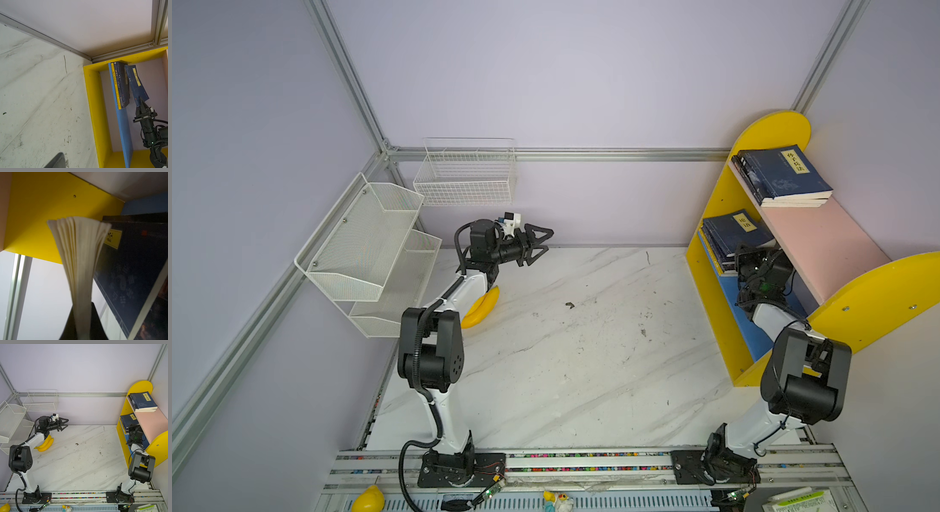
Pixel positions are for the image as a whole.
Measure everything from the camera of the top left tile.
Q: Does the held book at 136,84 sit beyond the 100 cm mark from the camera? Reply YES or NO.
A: NO
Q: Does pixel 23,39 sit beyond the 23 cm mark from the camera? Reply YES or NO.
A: YES
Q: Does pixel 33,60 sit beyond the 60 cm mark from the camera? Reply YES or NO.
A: NO
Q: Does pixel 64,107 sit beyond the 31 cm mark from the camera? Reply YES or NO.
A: YES
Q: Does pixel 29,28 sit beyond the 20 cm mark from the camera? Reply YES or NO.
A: YES
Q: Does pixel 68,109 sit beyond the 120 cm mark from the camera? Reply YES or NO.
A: NO
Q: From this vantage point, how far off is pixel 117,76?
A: 60.3 cm
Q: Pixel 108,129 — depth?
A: 80.9 cm
